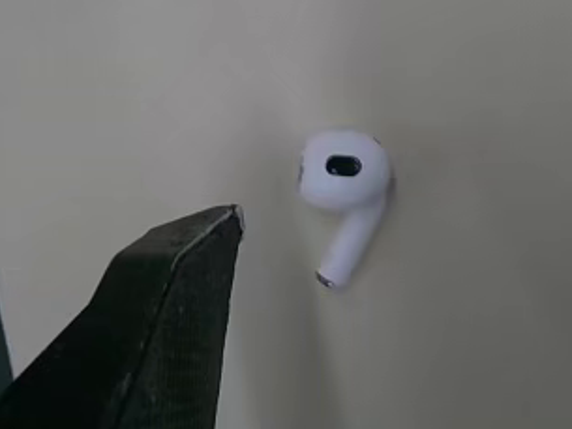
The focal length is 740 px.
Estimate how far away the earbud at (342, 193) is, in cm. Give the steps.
Physical span ≈ 3.0 cm
Endpoints: (328, 287), (352, 131)
Apparent span = √((352 - 328)² + (287 - 131)²) = 158 px
Distance from the camera = focal length · physical span / apparent span = 740 · 3.0 / 158 = 14.1 cm
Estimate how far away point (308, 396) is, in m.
0.146
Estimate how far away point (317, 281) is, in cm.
14.2
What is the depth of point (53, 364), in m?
0.064
